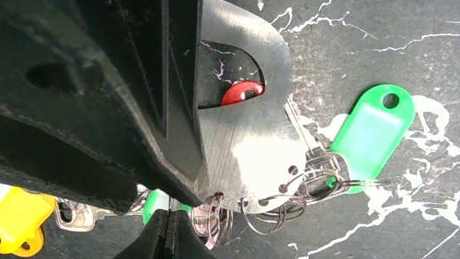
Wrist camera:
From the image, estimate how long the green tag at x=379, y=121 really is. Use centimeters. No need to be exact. Best guess, 4 cm.
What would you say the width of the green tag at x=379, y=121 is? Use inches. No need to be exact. It measures about 1 in.
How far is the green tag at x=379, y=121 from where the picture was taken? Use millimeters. Estimated at 154 mm.
